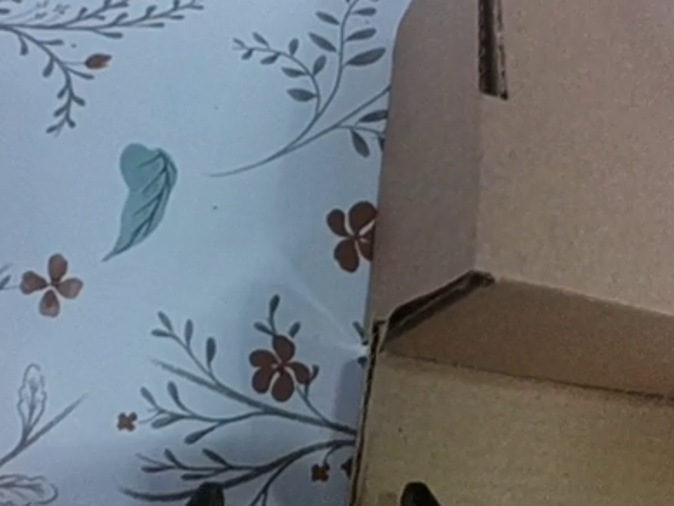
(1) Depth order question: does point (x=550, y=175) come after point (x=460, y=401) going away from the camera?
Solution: No.
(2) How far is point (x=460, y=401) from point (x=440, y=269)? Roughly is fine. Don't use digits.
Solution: Forty-three millimetres.
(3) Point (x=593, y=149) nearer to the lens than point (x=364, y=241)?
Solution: Yes.
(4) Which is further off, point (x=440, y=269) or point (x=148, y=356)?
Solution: Point (x=148, y=356).
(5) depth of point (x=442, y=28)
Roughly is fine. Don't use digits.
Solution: One hundred thirteen millimetres.
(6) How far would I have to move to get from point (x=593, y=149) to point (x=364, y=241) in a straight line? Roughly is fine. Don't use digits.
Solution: Fifty-eight millimetres.
